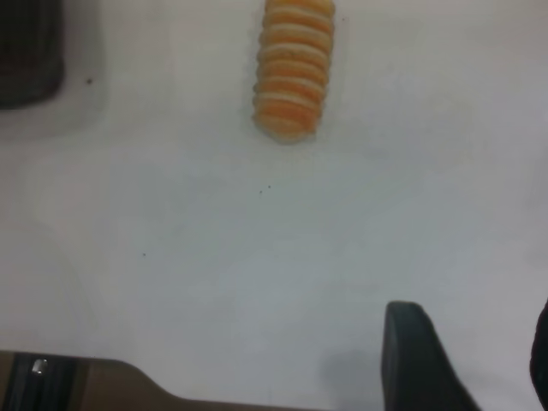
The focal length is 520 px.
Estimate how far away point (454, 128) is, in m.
0.456
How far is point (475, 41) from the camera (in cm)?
47.7
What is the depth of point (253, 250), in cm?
43.5
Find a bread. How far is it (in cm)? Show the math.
Location: (294, 73)
Edges: (259, 65), (329, 73)
Size in pixels = sqrt((329 - 259)^2 + (73 - 65)^2) = 70 px
True size ≈ 6.0 cm
Depth = focal length * true size / size in pixels = 520 * 6.0 / 70 = 44.6 cm
